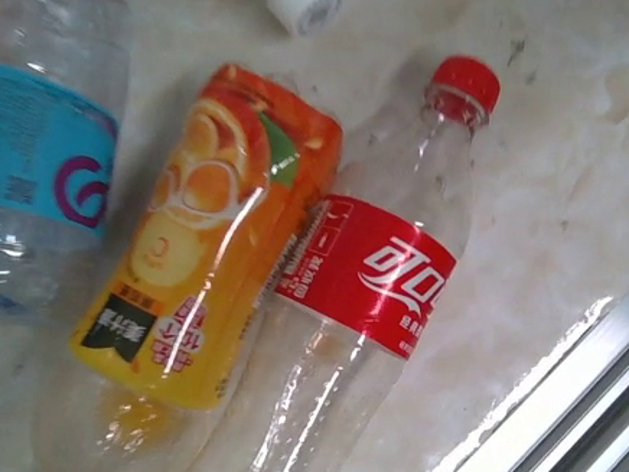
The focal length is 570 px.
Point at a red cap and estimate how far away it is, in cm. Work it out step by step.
Position in the image: (468, 80)
Edge pixels: (442, 63), (498, 97)
Span in pixels = √((498 − 442)² + (97 − 63)²) = 66 px
True span ≈ 2.8 cm
Distance from the camera = focal length × true span ÷ span in pixels = 570 × 2.8 ÷ 66 = 24.2 cm
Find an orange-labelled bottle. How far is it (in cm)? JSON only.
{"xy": [201, 248], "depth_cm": 20.3}
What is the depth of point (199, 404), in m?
0.215
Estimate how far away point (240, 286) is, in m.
0.212
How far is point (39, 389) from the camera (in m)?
0.250
